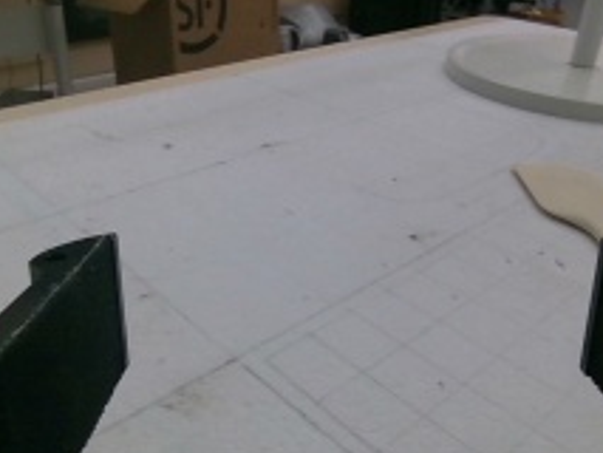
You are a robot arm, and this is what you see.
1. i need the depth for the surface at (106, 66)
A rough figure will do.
Approximately 248 centimeters
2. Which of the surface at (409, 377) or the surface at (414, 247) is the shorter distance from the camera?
The surface at (409, 377)
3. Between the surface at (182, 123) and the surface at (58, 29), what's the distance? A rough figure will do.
Approximately 174 centimeters
